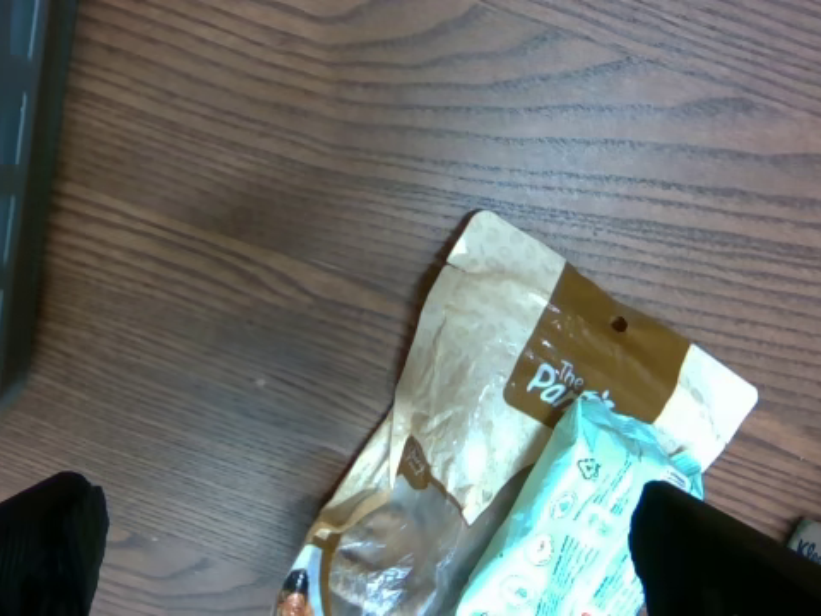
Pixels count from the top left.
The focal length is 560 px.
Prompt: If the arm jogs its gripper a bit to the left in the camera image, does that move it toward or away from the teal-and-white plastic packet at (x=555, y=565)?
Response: Away from

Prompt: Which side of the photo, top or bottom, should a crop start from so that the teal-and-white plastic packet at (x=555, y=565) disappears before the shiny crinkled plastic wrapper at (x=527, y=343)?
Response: Bottom

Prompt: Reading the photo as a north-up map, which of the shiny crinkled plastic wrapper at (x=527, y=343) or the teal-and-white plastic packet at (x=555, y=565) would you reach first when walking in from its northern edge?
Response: The shiny crinkled plastic wrapper

